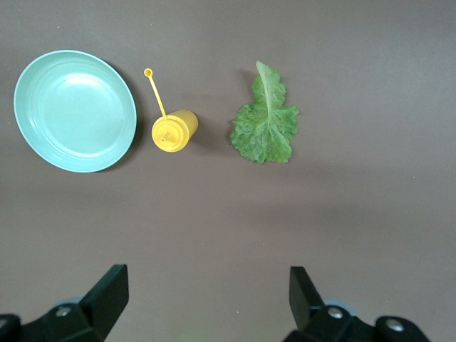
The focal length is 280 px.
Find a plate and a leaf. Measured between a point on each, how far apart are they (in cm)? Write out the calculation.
Plate: pixel (75, 110), depth ≈ 46.8 cm
Leaf: pixel (263, 132), depth ≈ 47.1 cm
Difference across the image ≈ 32.5 cm
Depth difference = 47.1 - 46.8 = 0.3 cm
Straight-line distance = sqrt(difference across the image^2 + depth difference^2) = sqrt(32.5^2 + 0.3^2) = 32.5 cm
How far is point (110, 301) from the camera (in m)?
0.13
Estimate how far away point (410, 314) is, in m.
0.60
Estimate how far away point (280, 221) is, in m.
0.54
